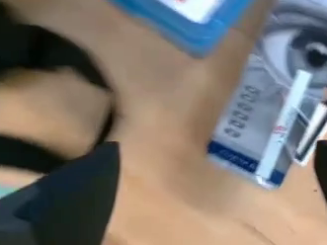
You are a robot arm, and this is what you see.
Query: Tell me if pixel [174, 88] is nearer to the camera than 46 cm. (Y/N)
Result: Y.
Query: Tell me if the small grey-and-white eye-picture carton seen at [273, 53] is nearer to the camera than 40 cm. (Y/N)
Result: Y.
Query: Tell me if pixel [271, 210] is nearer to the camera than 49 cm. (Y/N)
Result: Y.
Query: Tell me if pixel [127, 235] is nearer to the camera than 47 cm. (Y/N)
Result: Y.
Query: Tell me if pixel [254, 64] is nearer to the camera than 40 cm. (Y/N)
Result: Y.
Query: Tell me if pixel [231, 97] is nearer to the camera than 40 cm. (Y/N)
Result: Y.
